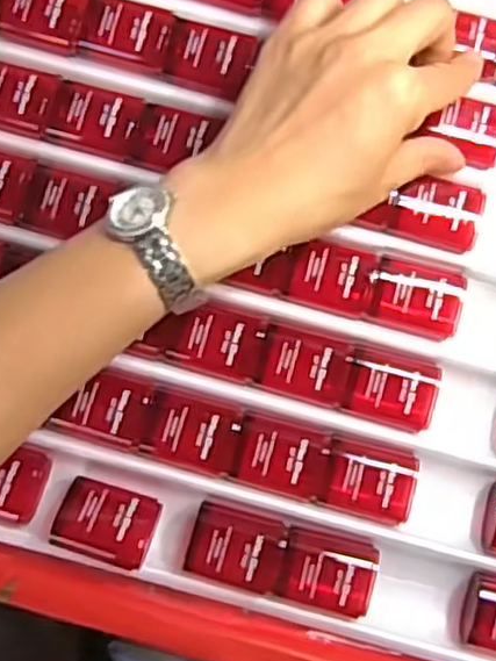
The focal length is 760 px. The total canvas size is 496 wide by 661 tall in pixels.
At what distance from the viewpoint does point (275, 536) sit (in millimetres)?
342

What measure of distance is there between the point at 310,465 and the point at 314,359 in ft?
0.15

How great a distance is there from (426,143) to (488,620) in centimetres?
20.6

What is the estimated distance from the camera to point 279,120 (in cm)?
28.4

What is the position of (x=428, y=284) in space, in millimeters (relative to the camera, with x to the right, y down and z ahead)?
(80, -21, 335)

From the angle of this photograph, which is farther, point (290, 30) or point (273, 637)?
point (273, 637)

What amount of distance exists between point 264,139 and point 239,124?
0.01 m

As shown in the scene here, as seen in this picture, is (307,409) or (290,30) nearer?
(290,30)

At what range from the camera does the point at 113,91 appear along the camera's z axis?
1.145 feet

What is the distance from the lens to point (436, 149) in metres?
0.33

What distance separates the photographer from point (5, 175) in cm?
34.5

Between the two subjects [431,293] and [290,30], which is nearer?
[290,30]

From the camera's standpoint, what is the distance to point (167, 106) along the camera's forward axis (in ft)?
1.13

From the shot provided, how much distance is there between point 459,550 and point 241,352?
13.3 cm

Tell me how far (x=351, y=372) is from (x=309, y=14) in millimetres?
153

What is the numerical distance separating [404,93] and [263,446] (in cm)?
16.2

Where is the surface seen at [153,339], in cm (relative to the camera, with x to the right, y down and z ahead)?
(-4.1, 0.3, 34.2)

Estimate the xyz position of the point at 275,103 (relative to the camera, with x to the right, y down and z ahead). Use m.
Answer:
(0.011, -0.088, 0.287)

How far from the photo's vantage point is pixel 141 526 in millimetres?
345

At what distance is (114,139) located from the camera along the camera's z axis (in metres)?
0.34

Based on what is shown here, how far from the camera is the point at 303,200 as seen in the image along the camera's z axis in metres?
0.28
